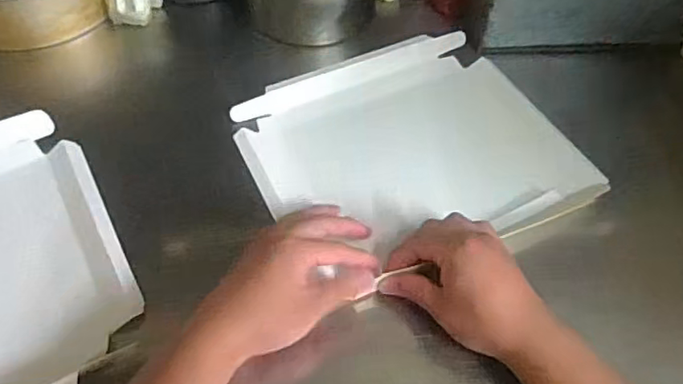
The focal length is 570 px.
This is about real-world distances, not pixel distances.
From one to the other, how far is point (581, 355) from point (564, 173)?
0.233m

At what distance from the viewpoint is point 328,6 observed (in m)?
0.711

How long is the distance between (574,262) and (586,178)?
0.088 metres

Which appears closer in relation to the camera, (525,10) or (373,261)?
(373,261)

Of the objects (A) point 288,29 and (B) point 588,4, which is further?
(A) point 288,29

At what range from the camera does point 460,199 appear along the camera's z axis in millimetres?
580

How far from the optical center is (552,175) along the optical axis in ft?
1.930

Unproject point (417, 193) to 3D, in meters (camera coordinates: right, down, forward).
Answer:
(0.077, 0.001, 0.582)

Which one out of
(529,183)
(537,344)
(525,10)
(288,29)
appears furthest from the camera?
(288,29)

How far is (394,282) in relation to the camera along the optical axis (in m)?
0.489

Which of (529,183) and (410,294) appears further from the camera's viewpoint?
(529,183)

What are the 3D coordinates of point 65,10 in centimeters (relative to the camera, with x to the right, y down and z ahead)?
(-33.6, -22.1, 69.6)

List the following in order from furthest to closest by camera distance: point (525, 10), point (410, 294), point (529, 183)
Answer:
1. point (525, 10)
2. point (529, 183)
3. point (410, 294)

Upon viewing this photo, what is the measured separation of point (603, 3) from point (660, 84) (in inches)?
5.14

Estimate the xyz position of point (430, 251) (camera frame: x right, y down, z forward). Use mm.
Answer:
(74, 50, 478)

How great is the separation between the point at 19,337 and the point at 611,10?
70.5 cm

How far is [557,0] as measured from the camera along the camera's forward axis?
0.657 m

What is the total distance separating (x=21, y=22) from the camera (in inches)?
26.90

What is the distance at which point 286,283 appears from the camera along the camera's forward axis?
439mm

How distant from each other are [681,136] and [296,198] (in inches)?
18.35

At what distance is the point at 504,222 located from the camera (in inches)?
22.26

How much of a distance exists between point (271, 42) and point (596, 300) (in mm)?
493

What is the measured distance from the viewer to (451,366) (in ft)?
1.564
